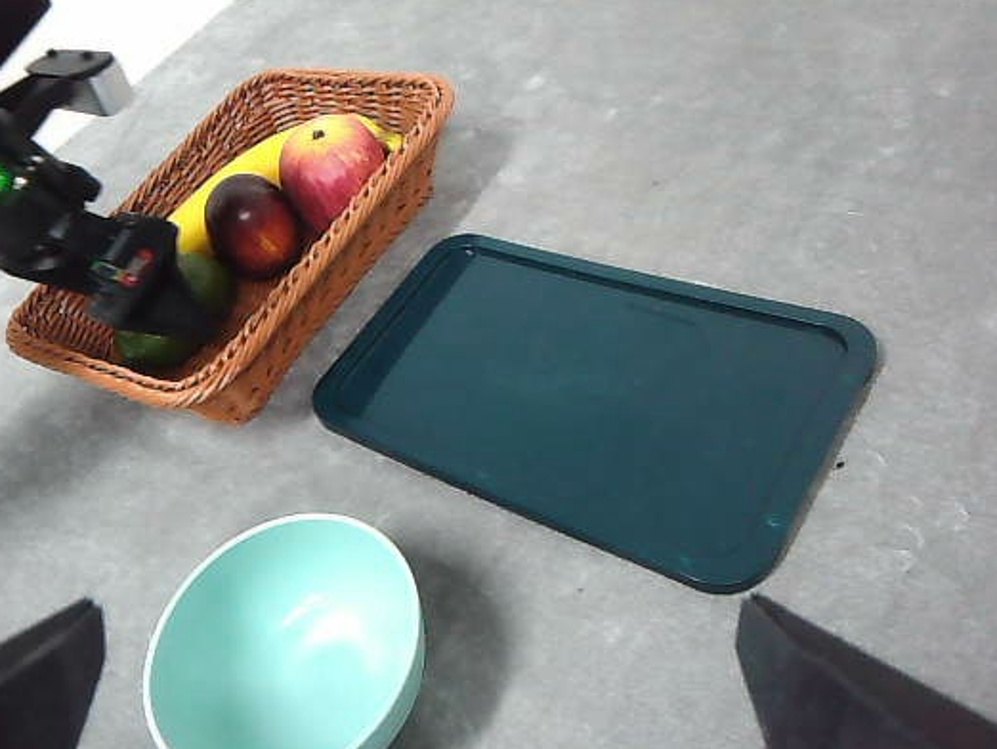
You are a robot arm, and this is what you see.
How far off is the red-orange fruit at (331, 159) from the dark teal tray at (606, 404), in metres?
roughly 0.233 metres
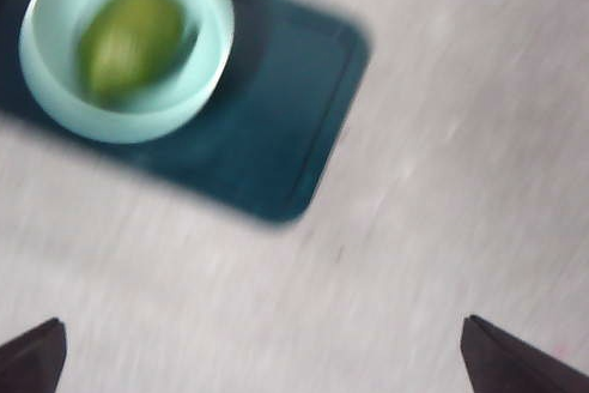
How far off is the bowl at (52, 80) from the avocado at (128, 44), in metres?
roughly 0.051 metres
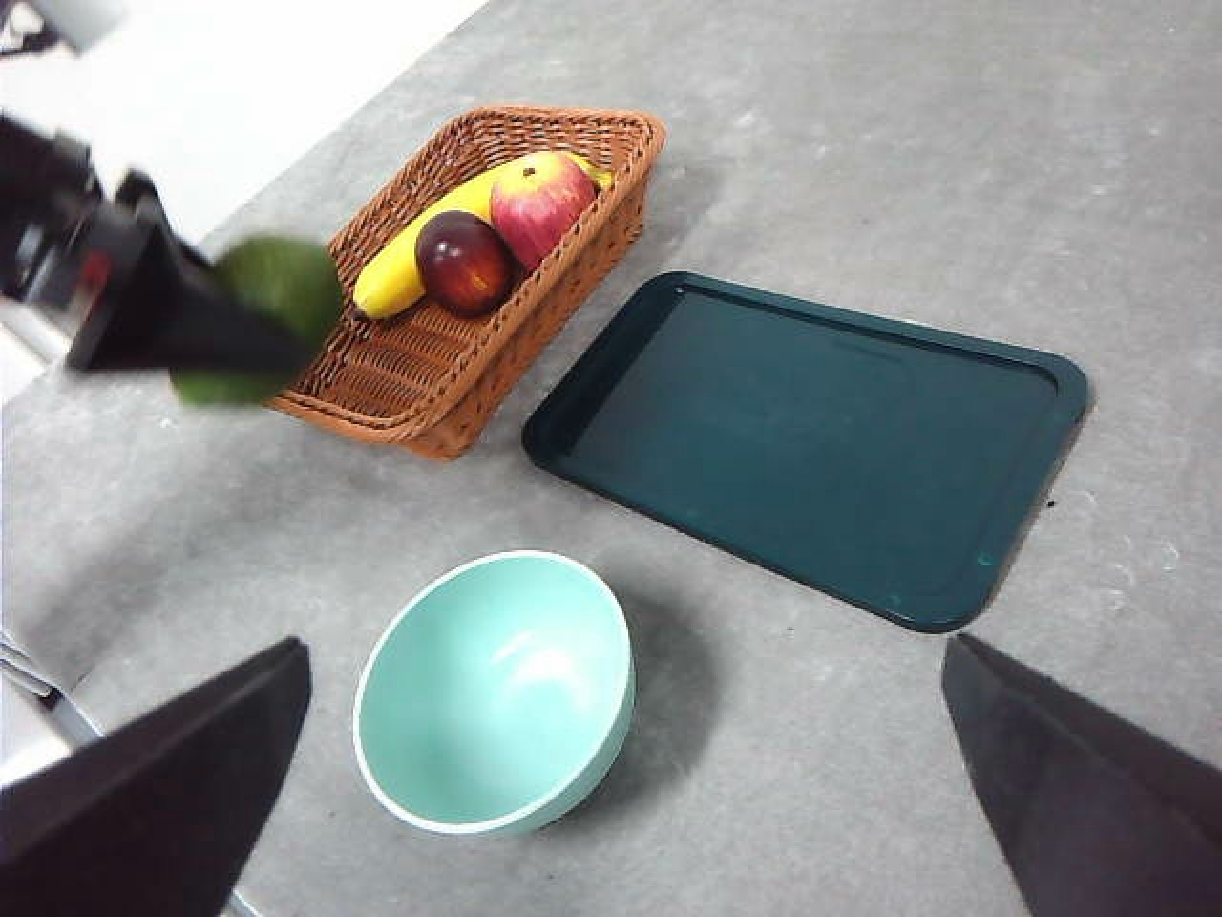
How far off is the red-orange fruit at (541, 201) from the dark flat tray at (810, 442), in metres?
roughly 0.229 metres
